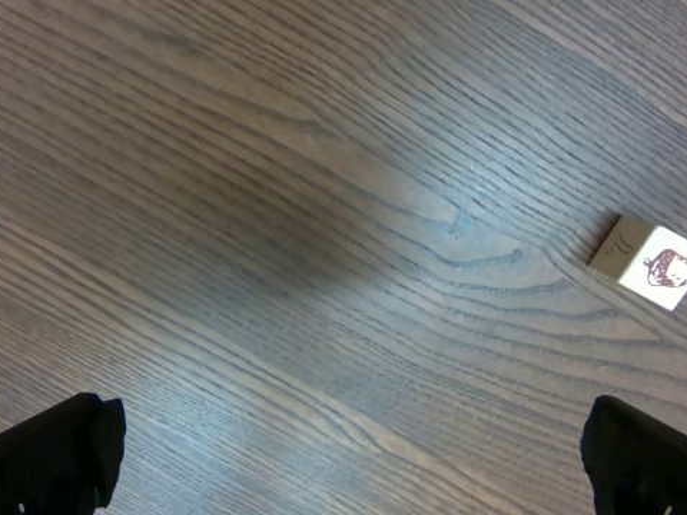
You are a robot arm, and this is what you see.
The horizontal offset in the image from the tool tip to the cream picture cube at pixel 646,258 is 0.139 m right.
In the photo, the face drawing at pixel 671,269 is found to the right of the gripper.
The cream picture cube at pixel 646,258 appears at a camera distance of 0.206 m.
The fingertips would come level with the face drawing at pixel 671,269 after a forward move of 0.113 m.
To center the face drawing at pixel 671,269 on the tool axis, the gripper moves 0.151 m right and 0.023 m down.
